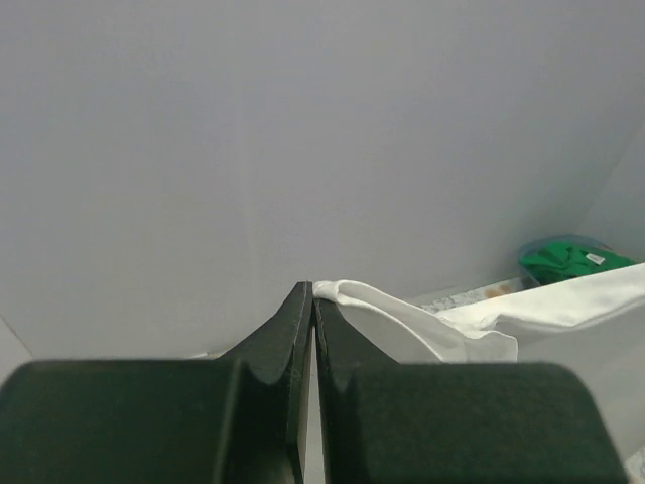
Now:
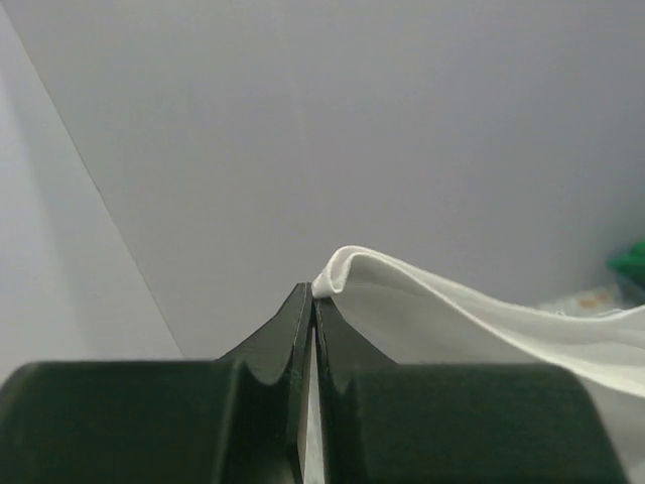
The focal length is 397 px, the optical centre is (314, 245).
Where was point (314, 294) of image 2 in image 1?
on the gripper
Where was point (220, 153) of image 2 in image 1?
[100, 97]
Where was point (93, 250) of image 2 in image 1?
out of view
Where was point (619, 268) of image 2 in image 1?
[526, 266]
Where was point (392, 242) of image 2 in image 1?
[325, 231]
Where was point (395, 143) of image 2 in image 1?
[351, 116]
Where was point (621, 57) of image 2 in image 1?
[591, 57]
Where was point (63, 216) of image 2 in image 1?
out of view
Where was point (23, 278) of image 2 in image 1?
out of view
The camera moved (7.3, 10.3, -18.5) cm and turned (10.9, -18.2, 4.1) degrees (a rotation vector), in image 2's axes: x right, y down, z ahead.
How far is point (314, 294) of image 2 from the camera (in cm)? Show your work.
In image 1: it moves with the camera, so can't triangulate
Estimated depth: about 13.0 cm
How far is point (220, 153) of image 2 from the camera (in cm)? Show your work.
In image 1: (100, 97)
Lens distortion: small
With the camera's turn undone = (100, 97) rotated by (-10.9, 18.2, -4.1) degrees = (243, 199)
Shift in y = 199 - 153 = 46 px
Pixels from centre = 199 - 245 = -46 px
Depth = (focal length * move down - pixels from centre * move ahead) / shift = (397 * 10.3 - (-46) * (-18.5)) / 46 = (4089.1 - 851) / 46 = 3238.1 / 46 = 70.4 cm
